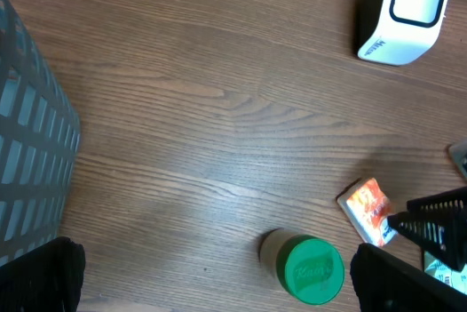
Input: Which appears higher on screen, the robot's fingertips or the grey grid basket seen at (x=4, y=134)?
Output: The grey grid basket seen at (x=4, y=134) is higher in the camera image.
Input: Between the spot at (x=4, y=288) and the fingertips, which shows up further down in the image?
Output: In the image, the spot at (x=4, y=288) appears further down.
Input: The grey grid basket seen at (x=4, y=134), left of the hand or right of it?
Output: Should be left.
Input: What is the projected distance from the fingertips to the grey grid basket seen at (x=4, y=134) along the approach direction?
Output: 7.2 cm along the approach axis.
